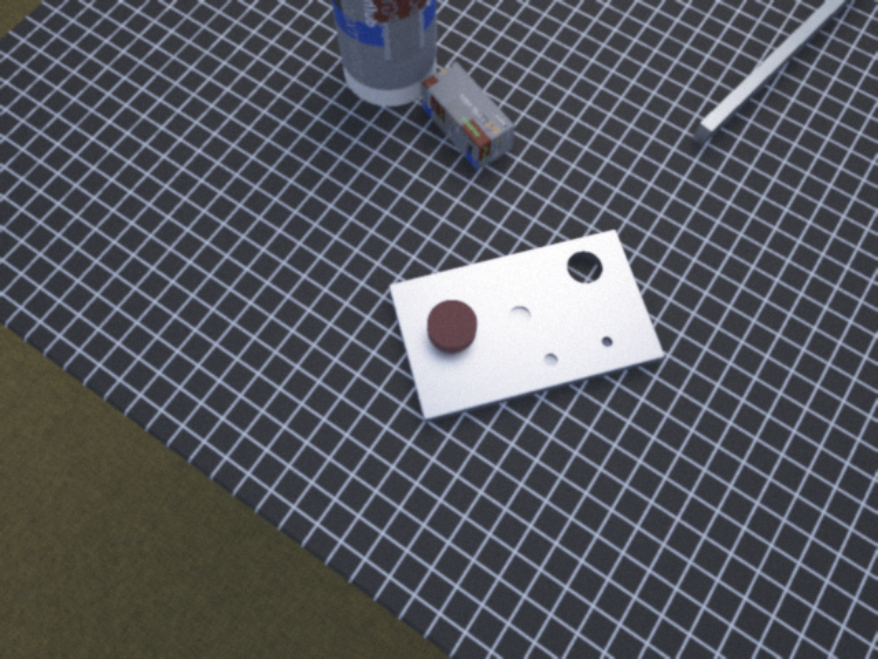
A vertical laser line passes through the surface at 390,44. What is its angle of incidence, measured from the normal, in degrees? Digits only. 90
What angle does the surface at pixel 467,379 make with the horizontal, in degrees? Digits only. 0
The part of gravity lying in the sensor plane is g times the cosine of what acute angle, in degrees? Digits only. 70
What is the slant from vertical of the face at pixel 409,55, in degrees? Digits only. 0
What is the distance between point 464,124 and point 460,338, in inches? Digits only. 5
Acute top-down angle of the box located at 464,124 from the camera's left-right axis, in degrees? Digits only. 54
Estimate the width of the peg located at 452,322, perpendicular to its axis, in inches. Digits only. 1
